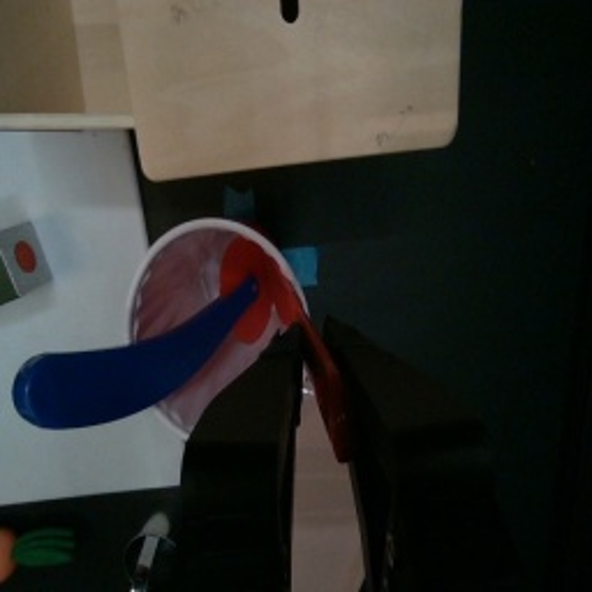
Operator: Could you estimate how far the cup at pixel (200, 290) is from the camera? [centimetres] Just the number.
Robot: 28
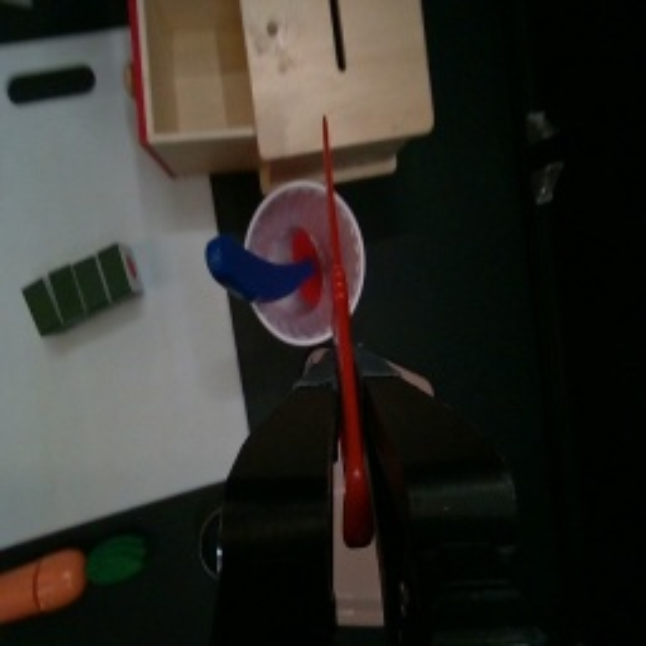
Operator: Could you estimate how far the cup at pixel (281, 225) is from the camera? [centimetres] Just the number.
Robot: 38
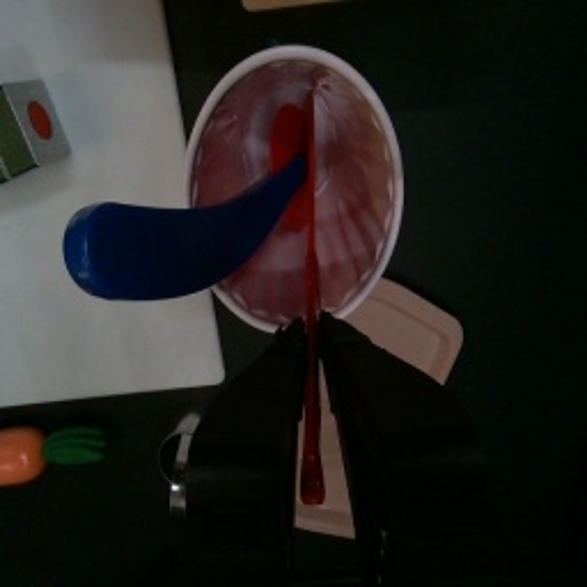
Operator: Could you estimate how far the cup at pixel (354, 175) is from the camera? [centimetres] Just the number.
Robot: 20
